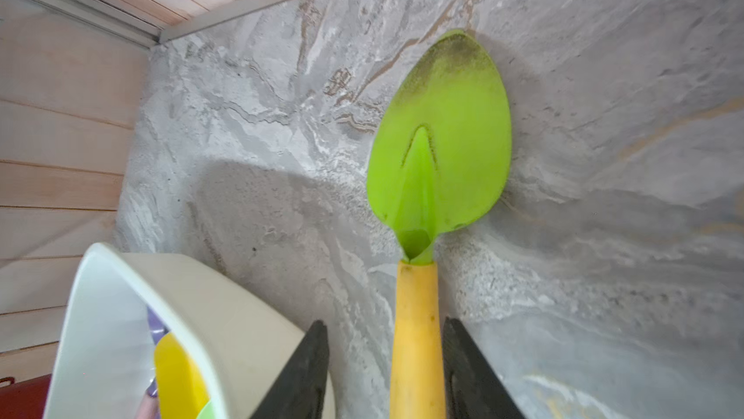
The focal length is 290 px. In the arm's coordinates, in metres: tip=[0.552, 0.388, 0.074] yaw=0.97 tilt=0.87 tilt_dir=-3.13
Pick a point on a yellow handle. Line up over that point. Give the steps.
Yellow handle: pixel (416, 402)
Going straight down, the gripper lands at: (418, 324)
Offset right in the picture ≈ -0.003 m
Offset up in the picture ≈ -0.026 m
Picture right, in the arm's axes = (cos(yaw), sin(yaw)) = (cos(0.97), sin(0.97)) = (0.565, 0.825)
Picture up, in the arm's axes = (-sin(yaw), cos(yaw)) = (-0.825, 0.565)
Move = offset right * picture right + offset up * picture up = -0.003 * (0.565, 0.825) + (-0.026) * (-0.825, 0.565) = (0.020, -0.017) m
Target = tip + move = (0.552, 0.388) + (0.020, -0.017) = (0.572, 0.371) m
Distance to move = sqrt(0.020^2 + (-0.017)^2) = 0.026 m
Lined up before moving (within 0.02 m)? 0.026 >= 0.02, so no
